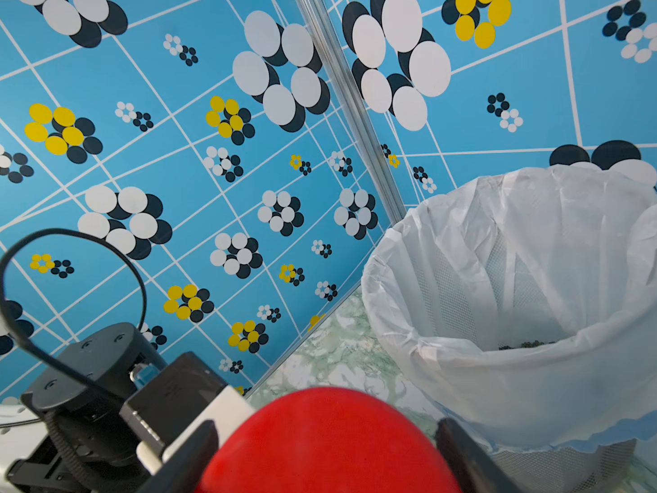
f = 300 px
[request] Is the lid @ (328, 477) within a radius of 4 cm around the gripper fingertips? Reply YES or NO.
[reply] YES
